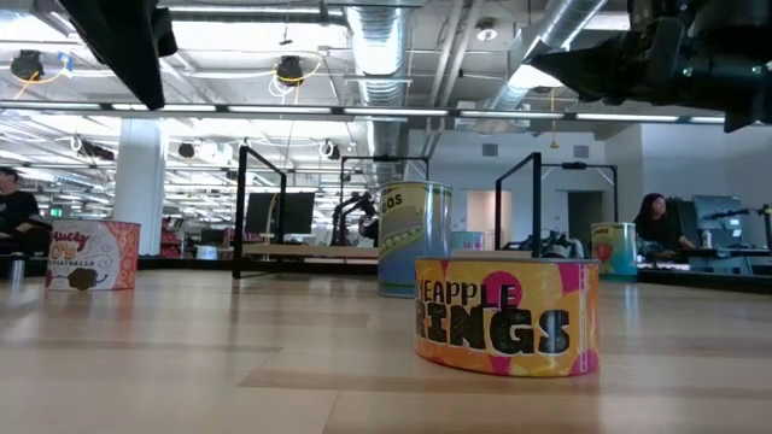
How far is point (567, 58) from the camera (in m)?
0.40
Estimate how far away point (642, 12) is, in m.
0.39
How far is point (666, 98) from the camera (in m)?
0.40
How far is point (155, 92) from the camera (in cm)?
25.5
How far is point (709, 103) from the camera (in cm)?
38.9
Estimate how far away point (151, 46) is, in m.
0.25
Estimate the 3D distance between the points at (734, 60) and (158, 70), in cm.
49.3
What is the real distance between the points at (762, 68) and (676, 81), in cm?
7.3
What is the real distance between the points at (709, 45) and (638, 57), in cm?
11.9
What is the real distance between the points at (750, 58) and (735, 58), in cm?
1.4
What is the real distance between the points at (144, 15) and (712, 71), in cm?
47.6
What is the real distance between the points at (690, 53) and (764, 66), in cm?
6.5
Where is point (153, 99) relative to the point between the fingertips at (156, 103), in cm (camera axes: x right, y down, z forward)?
0.2, -0.1, -0.6
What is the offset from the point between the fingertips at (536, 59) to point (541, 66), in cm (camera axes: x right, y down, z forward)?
0.3, 1.0, -0.5
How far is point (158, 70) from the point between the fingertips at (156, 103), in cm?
2.1
